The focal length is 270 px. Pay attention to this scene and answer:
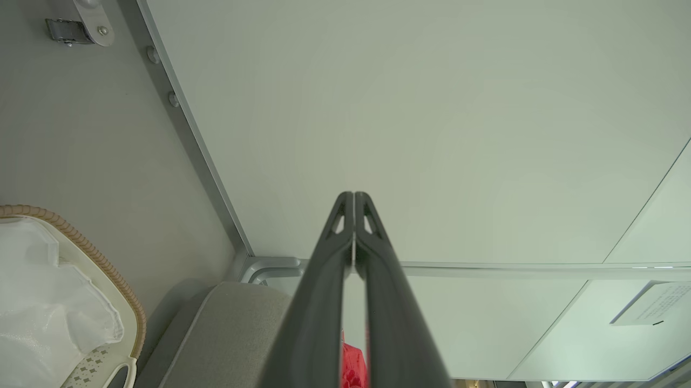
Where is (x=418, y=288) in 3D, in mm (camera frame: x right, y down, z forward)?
(255, 373, 929)

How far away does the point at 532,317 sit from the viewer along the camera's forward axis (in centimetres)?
99.0

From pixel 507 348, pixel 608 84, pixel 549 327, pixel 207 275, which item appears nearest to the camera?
pixel 608 84

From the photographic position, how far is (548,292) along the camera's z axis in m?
0.89

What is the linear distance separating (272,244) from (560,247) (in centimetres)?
89.5

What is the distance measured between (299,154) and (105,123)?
15.29 inches

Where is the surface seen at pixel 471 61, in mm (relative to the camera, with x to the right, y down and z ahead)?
(235, -230, 491)

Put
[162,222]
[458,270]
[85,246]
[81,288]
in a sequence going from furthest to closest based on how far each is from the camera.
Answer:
[458,270]
[162,222]
[81,288]
[85,246]

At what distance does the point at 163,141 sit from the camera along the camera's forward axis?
625 mm

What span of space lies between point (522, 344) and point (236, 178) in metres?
1.37

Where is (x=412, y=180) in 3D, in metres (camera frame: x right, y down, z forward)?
(0.169, -0.008, 0.677)

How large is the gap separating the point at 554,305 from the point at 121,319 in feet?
4.15

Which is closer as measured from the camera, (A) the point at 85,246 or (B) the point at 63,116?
(A) the point at 85,246

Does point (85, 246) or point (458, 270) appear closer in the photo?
point (85, 246)

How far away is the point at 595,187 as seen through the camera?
0.63 meters

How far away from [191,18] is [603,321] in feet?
5.51

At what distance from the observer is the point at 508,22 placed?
44.7 centimetres

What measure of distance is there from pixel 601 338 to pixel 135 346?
1.67 metres

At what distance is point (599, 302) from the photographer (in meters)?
0.93

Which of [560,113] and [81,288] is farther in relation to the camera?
[560,113]

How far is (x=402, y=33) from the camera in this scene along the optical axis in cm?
47.7

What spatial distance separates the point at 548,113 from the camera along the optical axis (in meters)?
0.53

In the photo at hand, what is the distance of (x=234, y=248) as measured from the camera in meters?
0.94
